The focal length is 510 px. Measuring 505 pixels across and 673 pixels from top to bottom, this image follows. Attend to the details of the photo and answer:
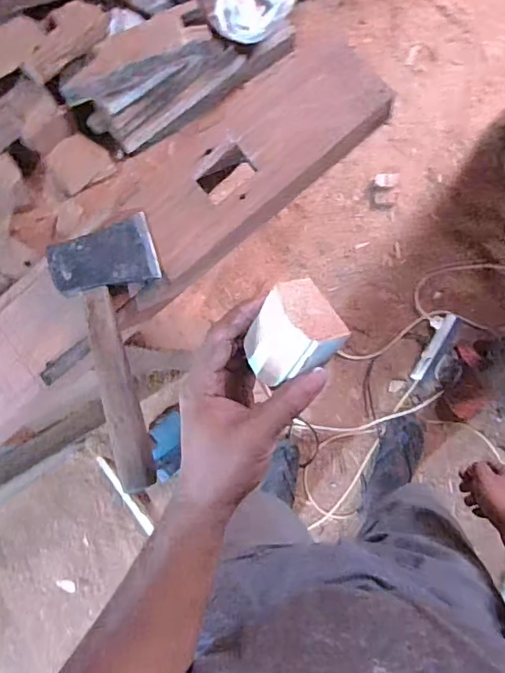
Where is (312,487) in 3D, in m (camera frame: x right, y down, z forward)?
(0.159, 0.401, 1.356)

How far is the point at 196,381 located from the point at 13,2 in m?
1.009

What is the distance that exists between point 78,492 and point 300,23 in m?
1.485

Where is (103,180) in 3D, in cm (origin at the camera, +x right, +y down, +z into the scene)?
(-38.2, -40.1, 130.6)

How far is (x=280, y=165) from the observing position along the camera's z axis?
51.4 cm

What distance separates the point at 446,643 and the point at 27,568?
136.1 centimetres

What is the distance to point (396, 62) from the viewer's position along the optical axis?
1444 millimetres

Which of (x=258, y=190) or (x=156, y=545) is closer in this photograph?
(x=156, y=545)

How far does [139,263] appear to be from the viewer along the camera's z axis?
53.3 centimetres

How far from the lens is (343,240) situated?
142.6cm

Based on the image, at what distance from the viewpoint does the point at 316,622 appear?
36.7 cm

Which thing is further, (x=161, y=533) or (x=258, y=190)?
(x=258, y=190)

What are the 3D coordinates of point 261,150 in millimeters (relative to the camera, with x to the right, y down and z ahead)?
(9, -191, 521)

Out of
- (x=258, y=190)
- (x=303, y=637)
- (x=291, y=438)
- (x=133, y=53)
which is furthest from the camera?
(x=291, y=438)

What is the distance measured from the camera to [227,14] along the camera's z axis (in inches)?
46.83

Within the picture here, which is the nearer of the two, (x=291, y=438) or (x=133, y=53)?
(x=133, y=53)

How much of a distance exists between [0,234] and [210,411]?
3.394ft

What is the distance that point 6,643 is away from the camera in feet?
4.609

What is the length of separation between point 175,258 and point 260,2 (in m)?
0.965

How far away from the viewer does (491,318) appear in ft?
4.405

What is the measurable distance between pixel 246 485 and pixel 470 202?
4.343 feet

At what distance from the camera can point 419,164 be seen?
4.579 ft

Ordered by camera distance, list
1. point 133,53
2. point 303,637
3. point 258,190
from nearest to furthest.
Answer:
point 303,637, point 258,190, point 133,53
